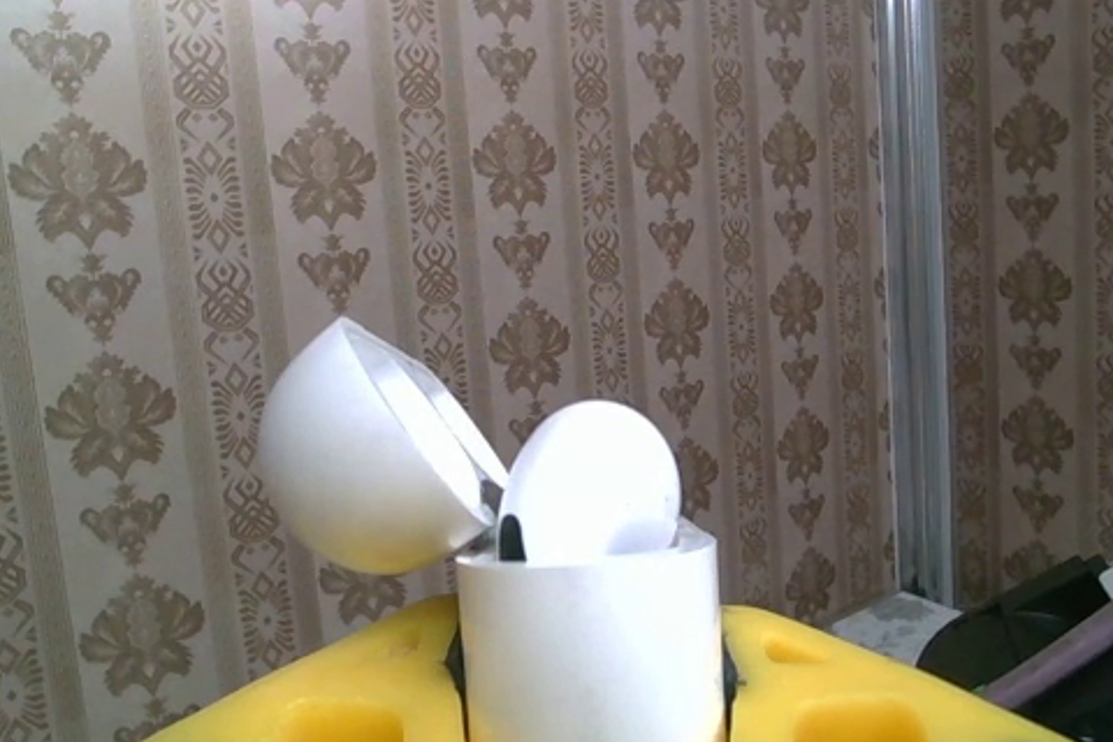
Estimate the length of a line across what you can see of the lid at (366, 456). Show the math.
Actual span ≈ 1.9 cm
Edges: (283, 373), (458, 549)
Span in pixels = √((458 - 283)² + (549 - 373)²) = 248 px
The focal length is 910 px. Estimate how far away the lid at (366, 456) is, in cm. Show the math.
Distance from the camera = focal length × actual span / span in pixels = 910 × 1.9 / 248 = 7.0 cm
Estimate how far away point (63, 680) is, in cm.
51.7
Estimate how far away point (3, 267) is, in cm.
49.1
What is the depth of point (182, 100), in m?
0.535
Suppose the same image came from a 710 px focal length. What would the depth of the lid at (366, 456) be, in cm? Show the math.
Distance from the camera = focal length × actual span / span in pixels = 710 × 1.9 / 248 = 5.4 cm
